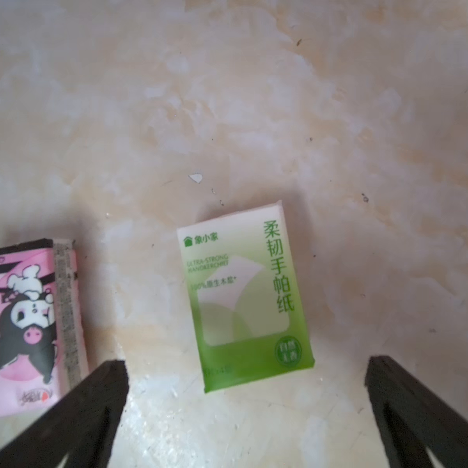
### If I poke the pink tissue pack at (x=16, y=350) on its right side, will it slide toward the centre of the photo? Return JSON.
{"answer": "no"}

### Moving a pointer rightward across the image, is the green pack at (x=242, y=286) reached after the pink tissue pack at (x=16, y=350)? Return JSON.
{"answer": "yes"}

